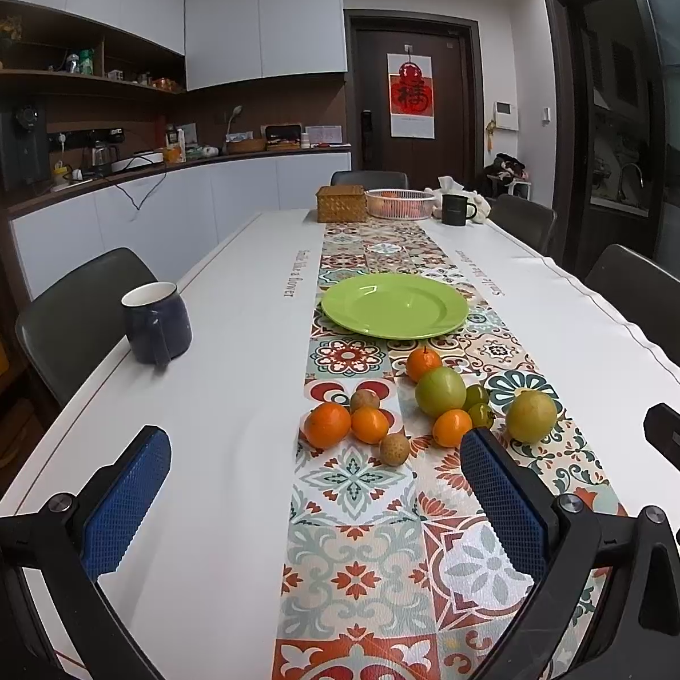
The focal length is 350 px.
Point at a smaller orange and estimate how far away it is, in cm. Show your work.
Location: (368, 421)
Edges: (356, 437), (381, 412)
Apparent span = √((381 - 356)² + (437 - 412)²) = 35 px
Actual span ≈ 3.1 cm
Depth = focal length · actual span / apparent span = 350 · 3.1 / 35 = 31.0 cm
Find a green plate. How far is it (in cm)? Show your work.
Location: (381, 305)
Edges: (321, 306), (467, 306)
Apparent span = 467 - 321 = 146 px
Actual span ≈ 21.8 cm
Depth = focal length · actual span / apparent span = 350 · 21.8 / 146 = 52.3 cm
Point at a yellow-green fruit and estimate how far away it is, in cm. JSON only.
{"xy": [530, 414], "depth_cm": 26.1}
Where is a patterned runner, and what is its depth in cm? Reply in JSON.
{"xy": [400, 584], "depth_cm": 18.4}
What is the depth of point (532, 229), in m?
0.88
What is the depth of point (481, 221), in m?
1.08
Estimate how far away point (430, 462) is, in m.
0.28
